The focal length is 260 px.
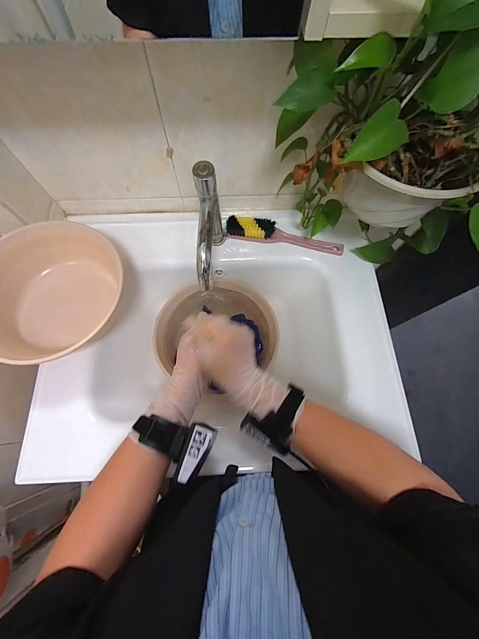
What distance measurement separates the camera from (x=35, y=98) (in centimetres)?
32.2

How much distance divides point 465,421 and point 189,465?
1806mm

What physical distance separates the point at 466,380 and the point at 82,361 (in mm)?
1874

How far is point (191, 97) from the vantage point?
1.104 feet

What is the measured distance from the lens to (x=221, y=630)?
0.169 m

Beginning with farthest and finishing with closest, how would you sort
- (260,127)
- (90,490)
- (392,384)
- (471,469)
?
(471,469) > (392,384) > (260,127) > (90,490)

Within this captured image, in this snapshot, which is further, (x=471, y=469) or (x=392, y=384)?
(x=471, y=469)

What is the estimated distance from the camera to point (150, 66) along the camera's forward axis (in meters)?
0.300

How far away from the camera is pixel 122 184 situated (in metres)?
0.459

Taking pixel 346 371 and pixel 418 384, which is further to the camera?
pixel 418 384

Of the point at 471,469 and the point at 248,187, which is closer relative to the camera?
the point at 248,187

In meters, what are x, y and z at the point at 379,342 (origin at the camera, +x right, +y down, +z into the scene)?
(0.242, 0.040, 0.466)

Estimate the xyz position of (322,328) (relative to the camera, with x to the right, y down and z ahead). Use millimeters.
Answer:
(160, 17, 518)

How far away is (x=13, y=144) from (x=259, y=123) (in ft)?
1.196

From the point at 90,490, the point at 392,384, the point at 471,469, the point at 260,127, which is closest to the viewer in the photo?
the point at 90,490

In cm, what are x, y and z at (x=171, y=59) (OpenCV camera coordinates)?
(-8.0, -30.3, 29.9)

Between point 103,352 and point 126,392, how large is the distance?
0.082 meters

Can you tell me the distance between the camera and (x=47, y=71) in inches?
11.69

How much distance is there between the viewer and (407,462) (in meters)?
0.280

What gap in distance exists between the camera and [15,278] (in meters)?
0.438

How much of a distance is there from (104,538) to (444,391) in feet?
6.011

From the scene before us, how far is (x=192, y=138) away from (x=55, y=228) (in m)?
0.277

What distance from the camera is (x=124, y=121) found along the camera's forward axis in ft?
1.176
